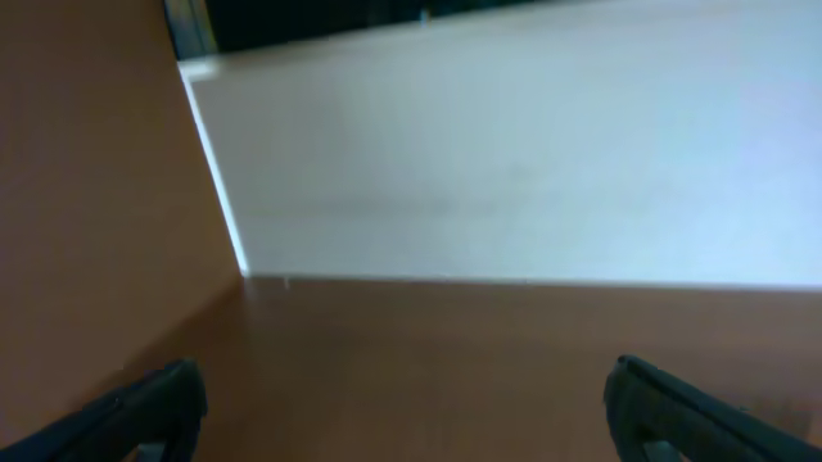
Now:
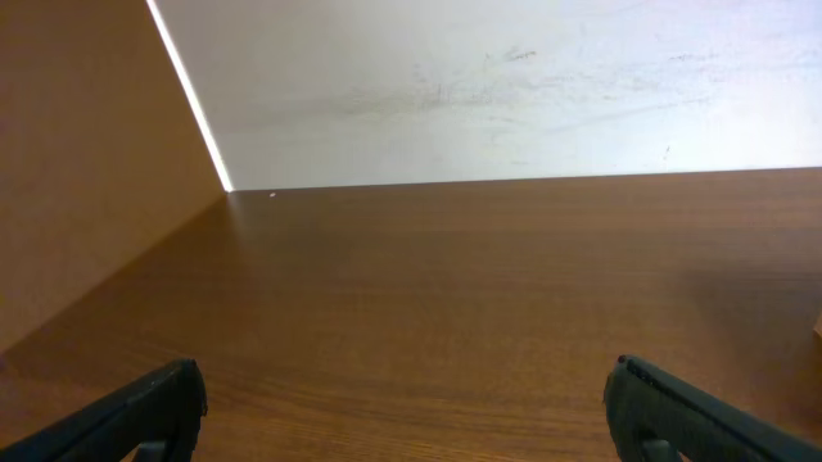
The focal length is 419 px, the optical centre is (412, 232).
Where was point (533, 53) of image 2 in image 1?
[533, 173]
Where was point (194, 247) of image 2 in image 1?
[209, 332]
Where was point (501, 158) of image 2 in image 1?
[502, 260]
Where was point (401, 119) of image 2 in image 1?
[411, 220]
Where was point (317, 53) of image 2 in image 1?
[338, 158]
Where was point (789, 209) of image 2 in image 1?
[767, 333]
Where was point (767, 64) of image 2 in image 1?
[740, 197]
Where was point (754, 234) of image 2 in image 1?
[735, 358]
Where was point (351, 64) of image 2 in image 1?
[368, 170]
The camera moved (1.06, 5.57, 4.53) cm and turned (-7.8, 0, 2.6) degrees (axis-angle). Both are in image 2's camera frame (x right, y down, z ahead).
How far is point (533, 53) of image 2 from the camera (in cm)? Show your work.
Same point in image 1: (533, 173)
Lens distortion: small
Without the rotation = (533, 173) rotated by (7.8, 0, -2.6) degrees = (532, 108)
Parallax in y = 108 - 53 = 55 px
Pixels from centre = 108 - 232 = -124 px
Depth = (focal length * move down - pixels from centre * move ahead) / parallax = (419 * 5.57 - (-124) * 4.53) / 55 = (2333.83 - (-561.72)) / 55 = 2895.55 / 55 = 52.6 cm
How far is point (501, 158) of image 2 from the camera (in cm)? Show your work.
Same point in image 1: (502, 260)
Lens distortion: small
Without the rotation = (502, 260) rotated by (7.8, 0, -2.6) degrees = (502, 199)
Parallax in y = 199 - 158 = 41 px
Pixels from centre = 199 - 232 = -33 px
Depth = (focal length * move down - pixels from centre * move ahead) / parallax = (419 * 5.57 - (-33) * 4.53) / 41 = (2333.83 - (-149.49)) / 41 = 2483.32 / 41 = 60.6 cm
